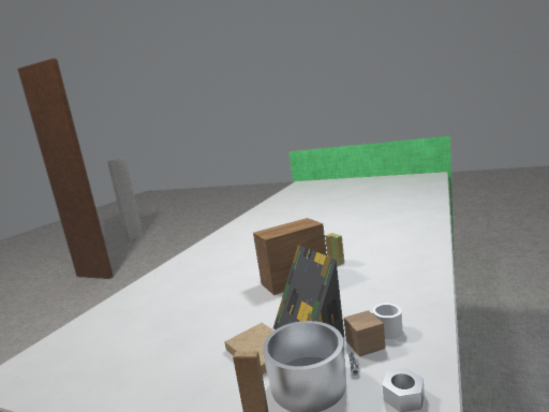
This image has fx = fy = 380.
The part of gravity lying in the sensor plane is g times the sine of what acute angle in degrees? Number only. 77
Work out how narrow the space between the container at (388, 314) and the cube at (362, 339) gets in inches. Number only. 0.2
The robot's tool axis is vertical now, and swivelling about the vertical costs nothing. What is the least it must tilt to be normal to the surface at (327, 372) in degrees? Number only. 89
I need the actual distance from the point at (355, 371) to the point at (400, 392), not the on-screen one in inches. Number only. 2.4
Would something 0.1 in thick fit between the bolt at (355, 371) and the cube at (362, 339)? Yes
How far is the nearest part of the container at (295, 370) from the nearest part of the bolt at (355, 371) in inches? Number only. 0.2
